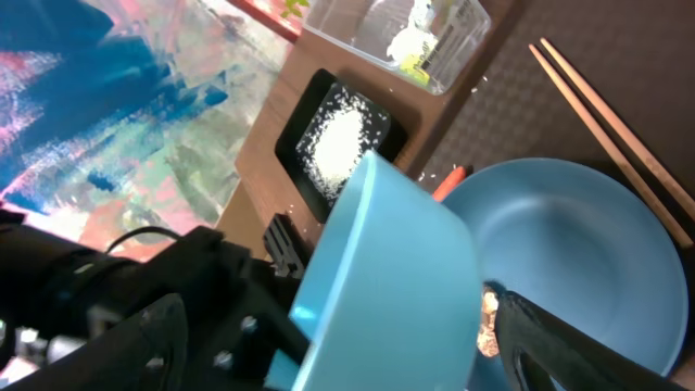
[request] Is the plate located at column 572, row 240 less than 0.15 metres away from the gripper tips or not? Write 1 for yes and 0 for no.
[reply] 0
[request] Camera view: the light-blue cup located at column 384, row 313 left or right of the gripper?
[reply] Right.
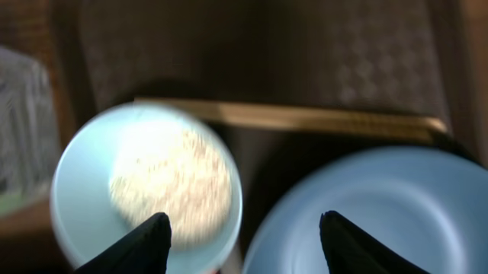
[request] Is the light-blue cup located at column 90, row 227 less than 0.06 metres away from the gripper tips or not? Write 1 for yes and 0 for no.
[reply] 0
